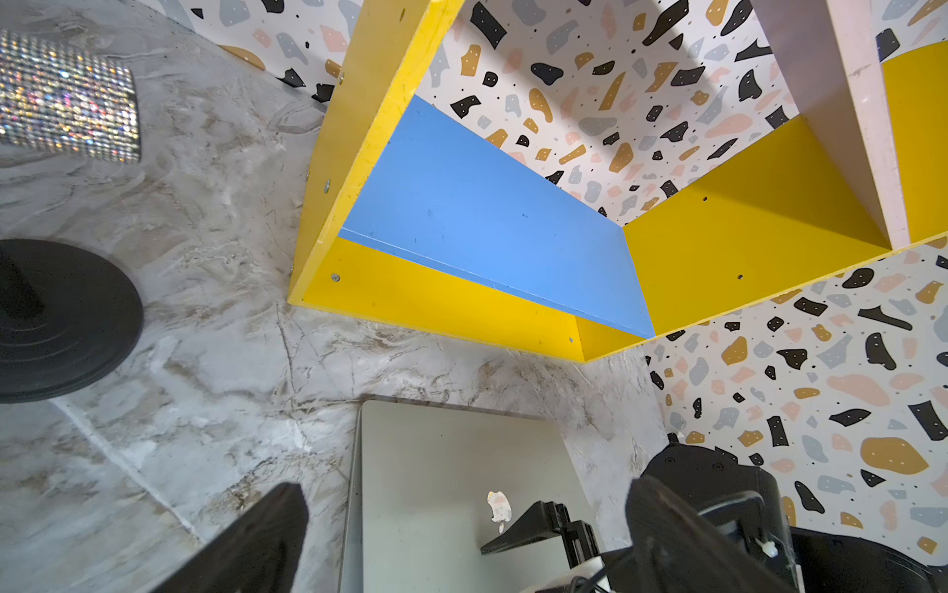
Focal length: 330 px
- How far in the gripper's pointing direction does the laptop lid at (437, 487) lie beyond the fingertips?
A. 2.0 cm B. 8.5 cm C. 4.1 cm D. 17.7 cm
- D
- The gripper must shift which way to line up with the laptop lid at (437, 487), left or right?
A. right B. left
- B
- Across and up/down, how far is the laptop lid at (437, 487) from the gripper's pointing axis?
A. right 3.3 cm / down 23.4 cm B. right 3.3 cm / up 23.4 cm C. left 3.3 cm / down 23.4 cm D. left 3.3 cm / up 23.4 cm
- C
